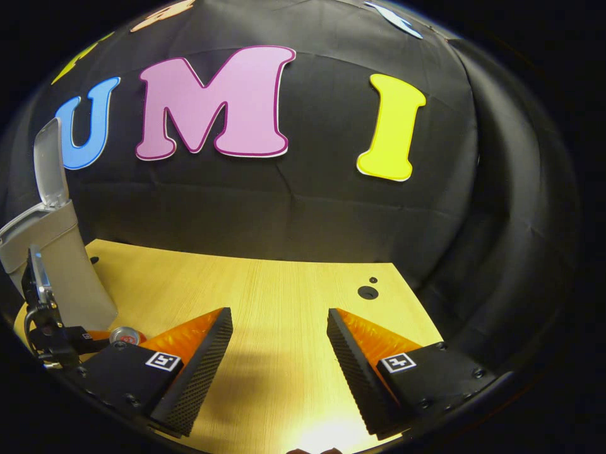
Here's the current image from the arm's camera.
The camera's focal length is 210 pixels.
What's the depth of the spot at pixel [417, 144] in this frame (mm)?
Close to 366 mm.

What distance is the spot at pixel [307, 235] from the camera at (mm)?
Estimated at 485 mm.

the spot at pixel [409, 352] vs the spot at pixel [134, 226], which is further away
The spot at pixel [134, 226] sits farther back.

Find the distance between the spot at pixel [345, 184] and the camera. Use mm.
Depth: 412 mm.

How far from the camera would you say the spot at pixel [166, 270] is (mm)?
Looks like 424 mm.

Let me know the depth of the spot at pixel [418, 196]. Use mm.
Around 443 mm.

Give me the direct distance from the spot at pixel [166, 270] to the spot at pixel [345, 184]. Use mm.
About 505 mm, straight-line.

